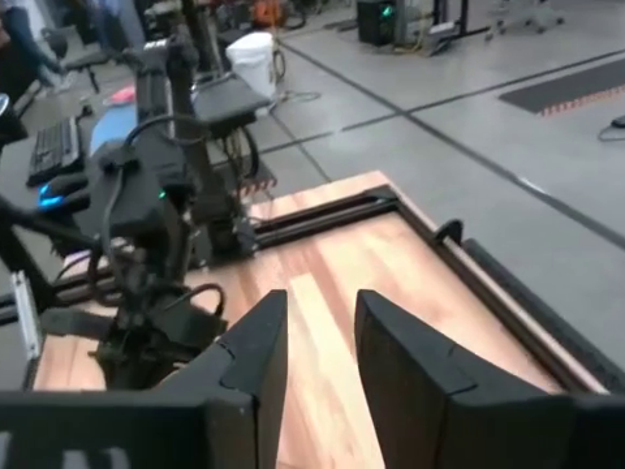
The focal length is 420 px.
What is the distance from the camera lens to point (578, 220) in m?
2.15

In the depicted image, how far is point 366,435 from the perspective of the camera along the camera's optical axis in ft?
1.77

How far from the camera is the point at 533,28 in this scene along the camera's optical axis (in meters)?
4.81

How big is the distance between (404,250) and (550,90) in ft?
10.84

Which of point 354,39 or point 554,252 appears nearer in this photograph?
point 554,252

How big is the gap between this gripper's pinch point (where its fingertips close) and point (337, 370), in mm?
539

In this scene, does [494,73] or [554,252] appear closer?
[554,252]

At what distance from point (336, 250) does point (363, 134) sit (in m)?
2.52

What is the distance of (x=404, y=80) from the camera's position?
4010mm

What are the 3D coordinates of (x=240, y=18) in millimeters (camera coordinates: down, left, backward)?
(-2660, 898, -5172)

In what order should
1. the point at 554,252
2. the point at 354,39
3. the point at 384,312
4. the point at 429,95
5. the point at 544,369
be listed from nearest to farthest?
the point at 384,312
the point at 544,369
the point at 554,252
the point at 429,95
the point at 354,39

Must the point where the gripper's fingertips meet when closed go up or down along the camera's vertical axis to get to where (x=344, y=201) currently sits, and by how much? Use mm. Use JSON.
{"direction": "up", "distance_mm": 93}

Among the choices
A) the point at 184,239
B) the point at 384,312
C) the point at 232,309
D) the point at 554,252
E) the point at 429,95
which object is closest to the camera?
the point at 384,312

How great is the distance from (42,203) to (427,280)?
0.92 m

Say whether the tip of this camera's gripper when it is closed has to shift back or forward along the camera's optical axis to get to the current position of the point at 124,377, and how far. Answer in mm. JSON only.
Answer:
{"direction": "forward", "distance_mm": 280}

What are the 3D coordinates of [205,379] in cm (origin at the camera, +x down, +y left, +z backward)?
(2.1, 1.6, -6.1)

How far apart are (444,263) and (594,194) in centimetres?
198.6

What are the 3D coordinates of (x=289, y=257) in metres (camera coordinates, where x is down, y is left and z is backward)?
(0.045, 0.046, -0.837)

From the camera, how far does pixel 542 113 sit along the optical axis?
3127 millimetres

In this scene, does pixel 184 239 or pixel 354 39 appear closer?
pixel 184 239

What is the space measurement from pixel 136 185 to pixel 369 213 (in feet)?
1.94

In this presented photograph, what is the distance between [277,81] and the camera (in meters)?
4.42

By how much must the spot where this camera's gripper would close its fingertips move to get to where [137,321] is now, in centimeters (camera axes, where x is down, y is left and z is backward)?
(6.0, 16.3, -26.7)

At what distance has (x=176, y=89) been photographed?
53.7 centimetres

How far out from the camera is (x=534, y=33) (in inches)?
184.51

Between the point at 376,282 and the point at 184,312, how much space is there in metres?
0.43

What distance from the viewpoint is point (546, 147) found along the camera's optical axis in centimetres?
275.8
